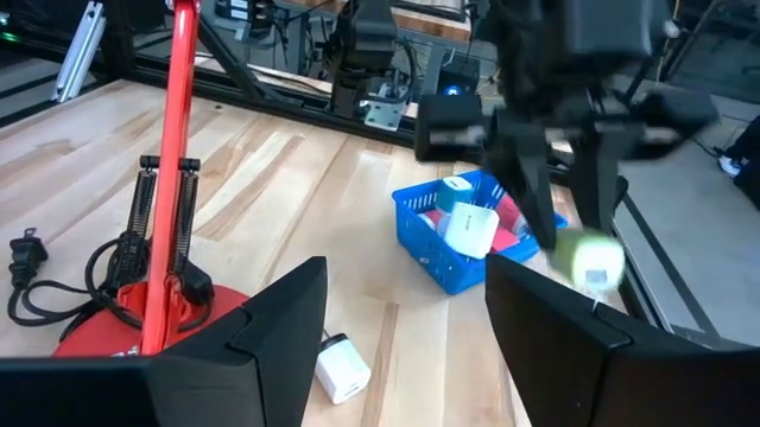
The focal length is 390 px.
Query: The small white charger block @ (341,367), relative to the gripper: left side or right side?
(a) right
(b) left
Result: (b)
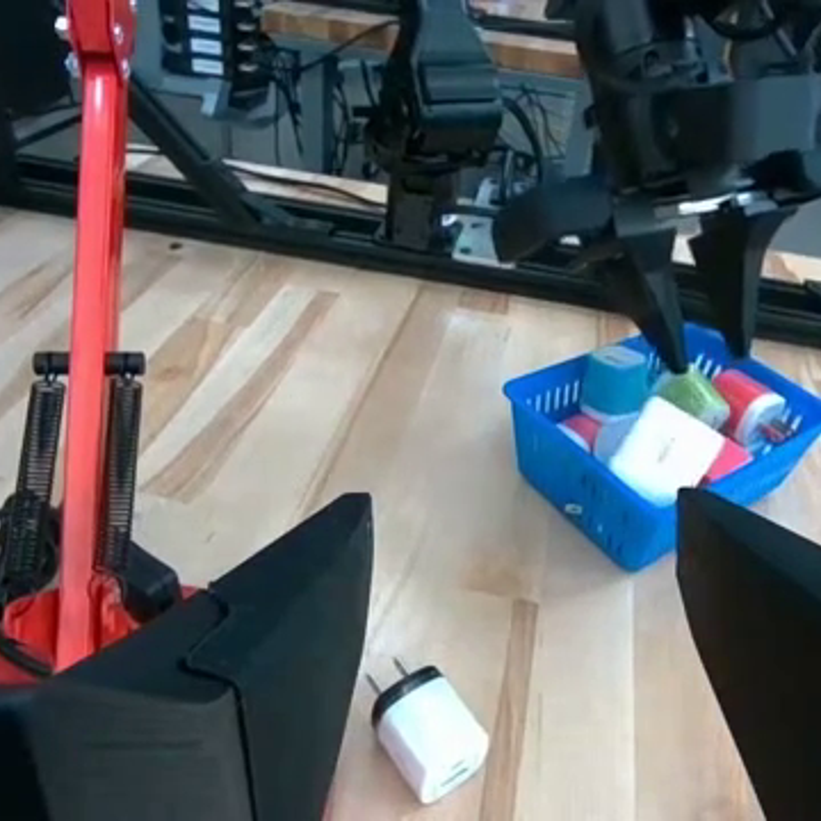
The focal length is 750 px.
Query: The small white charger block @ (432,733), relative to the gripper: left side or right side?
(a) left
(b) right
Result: (a)
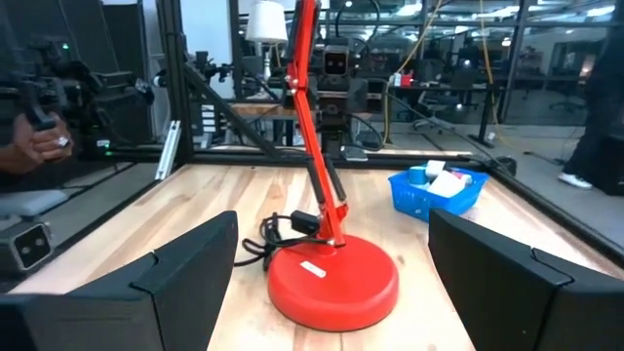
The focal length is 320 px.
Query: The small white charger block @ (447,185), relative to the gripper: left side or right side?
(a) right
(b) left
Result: (a)
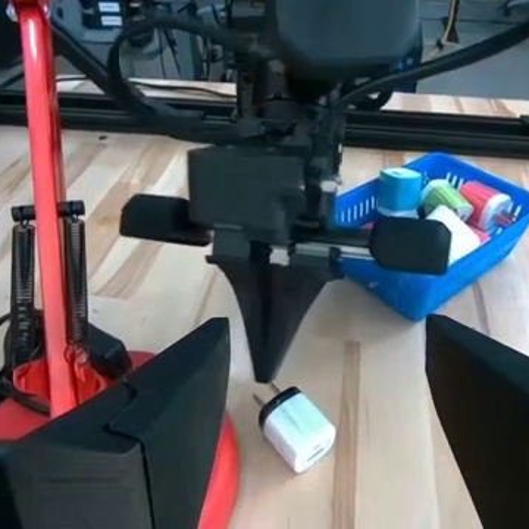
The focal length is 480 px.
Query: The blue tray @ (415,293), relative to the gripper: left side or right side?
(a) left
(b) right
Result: (b)
